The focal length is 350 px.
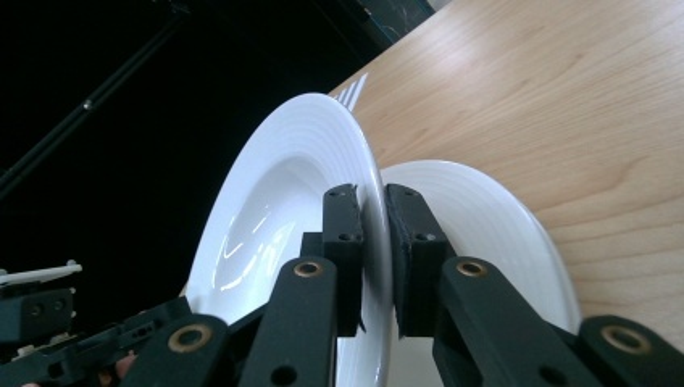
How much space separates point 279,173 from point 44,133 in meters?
1.056

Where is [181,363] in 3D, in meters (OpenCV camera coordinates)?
(-0.023, 0.024, 0.050)

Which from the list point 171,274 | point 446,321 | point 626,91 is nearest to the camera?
point 446,321

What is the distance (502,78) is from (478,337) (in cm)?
25.5

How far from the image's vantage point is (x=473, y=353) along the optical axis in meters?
0.057

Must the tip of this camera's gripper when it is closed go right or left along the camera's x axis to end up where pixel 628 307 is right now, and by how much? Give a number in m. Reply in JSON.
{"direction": "right", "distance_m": 0.095}

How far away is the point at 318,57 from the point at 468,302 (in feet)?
5.020

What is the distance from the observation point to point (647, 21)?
19.2cm

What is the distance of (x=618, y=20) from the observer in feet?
0.682

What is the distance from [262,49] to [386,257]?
4.704ft

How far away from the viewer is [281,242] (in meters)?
0.212

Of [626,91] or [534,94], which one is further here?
[534,94]

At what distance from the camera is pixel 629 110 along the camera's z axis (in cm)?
16.9

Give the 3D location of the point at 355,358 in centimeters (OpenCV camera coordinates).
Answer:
(0.4, 4.3, 9.1)

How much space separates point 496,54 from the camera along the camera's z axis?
28.8cm

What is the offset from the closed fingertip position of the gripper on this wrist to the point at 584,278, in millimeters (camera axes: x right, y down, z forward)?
(90, 28, 29)

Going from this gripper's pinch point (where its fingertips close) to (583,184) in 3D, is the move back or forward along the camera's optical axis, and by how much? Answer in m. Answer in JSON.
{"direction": "forward", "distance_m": 0.053}

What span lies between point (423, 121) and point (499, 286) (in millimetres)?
266

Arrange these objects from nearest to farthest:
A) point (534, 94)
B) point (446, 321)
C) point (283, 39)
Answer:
point (446, 321) → point (534, 94) → point (283, 39)

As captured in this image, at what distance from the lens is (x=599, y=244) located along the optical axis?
14.5 cm

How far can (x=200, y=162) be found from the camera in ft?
3.875

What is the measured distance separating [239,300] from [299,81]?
138.3 centimetres

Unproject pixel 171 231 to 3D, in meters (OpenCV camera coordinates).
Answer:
(-0.542, 0.123, 1.118)

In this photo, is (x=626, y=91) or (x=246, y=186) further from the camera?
(x=246, y=186)

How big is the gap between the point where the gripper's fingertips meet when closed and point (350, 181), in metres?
0.021

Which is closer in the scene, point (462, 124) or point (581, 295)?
point (581, 295)

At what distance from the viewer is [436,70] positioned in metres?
0.355
